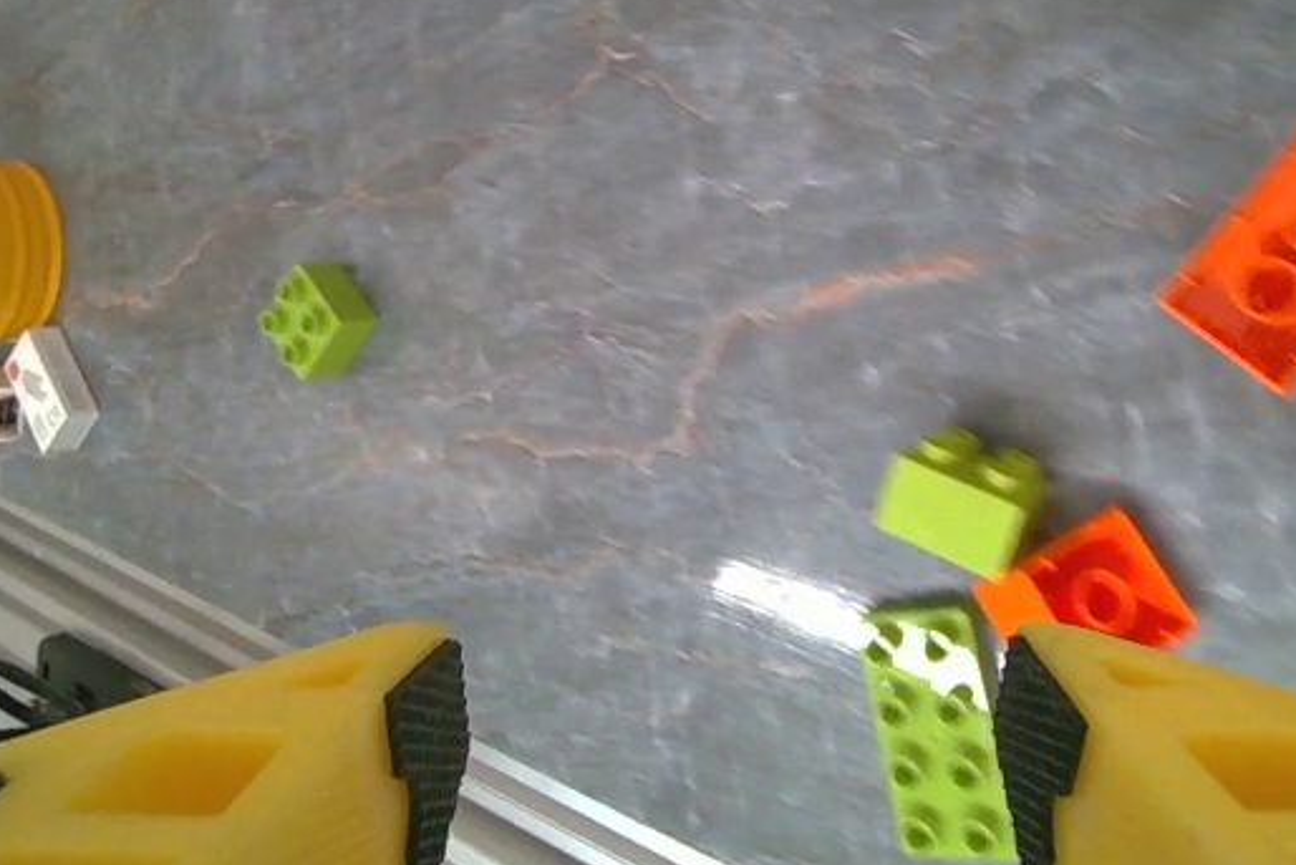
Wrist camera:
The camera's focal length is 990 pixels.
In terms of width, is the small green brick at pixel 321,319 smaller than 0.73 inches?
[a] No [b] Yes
a

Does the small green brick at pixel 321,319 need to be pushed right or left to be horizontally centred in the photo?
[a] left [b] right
b

